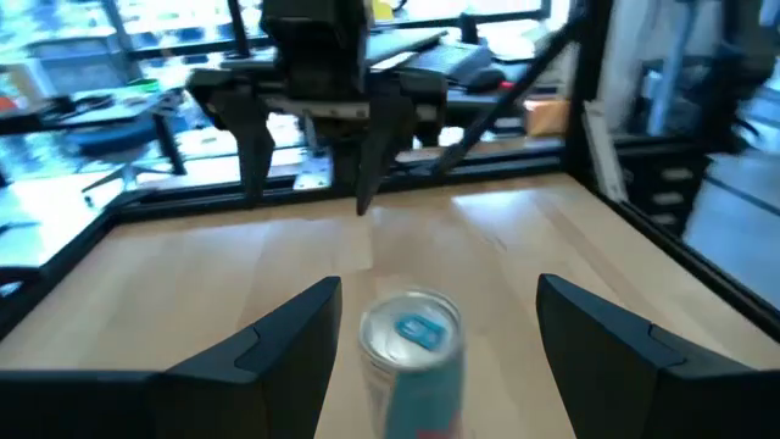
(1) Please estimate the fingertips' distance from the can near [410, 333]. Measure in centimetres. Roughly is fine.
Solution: approximately 9 centimetres
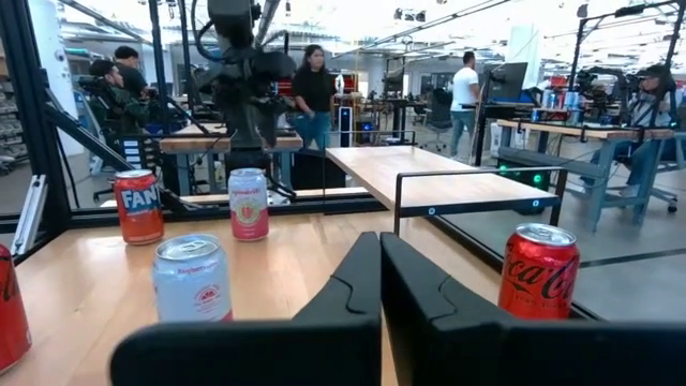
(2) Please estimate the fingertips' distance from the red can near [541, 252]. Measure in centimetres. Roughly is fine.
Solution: approximately 28 centimetres
